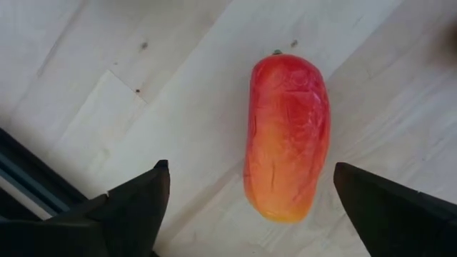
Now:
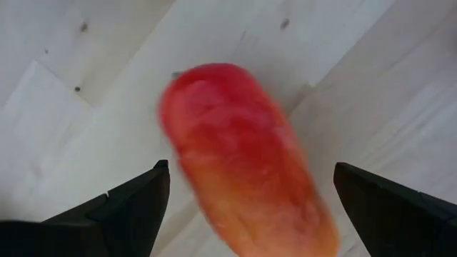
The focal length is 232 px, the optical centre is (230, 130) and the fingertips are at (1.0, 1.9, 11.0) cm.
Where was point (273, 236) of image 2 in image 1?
[283, 189]
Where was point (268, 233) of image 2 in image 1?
[282, 185]
